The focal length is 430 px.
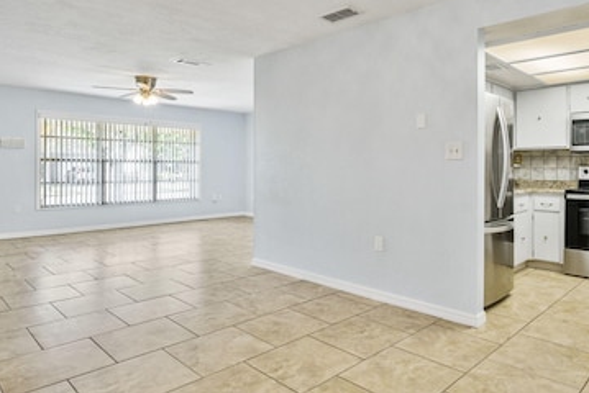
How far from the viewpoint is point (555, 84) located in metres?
4.42

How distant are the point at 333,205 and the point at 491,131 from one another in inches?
60.5

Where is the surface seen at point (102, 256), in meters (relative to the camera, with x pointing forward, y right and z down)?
(5.70, -2.35, 0.72)

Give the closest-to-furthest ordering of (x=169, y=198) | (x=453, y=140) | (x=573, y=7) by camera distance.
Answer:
(x=573, y=7), (x=453, y=140), (x=169, y=198)

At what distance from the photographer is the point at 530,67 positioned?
3788 mm

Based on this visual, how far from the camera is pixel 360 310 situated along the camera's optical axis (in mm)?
3401

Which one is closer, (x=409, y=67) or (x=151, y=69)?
(x=409, y=67)

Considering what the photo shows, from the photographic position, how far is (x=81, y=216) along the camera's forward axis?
781cm

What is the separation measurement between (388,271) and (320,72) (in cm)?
194

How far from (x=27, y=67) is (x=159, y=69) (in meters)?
1.64

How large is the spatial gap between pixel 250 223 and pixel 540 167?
547cm

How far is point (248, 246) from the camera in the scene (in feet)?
20.3

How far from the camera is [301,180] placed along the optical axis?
169 inches

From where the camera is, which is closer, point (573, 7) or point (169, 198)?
point (573, 7)

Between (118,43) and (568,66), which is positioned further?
(118,43)

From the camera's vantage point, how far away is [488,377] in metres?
2.28

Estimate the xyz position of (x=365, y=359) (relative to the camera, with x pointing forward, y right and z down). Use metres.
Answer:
(2.56, 0.43, 0.96)

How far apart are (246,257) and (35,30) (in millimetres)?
3194

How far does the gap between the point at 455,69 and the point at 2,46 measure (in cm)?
458

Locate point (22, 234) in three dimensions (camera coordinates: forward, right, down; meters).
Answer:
(7.25, -4.20, 0.56)

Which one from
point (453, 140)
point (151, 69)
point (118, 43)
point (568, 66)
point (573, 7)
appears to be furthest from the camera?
point (151, 69)

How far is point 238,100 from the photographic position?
26.2 ft

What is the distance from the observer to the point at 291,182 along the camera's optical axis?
441 cm
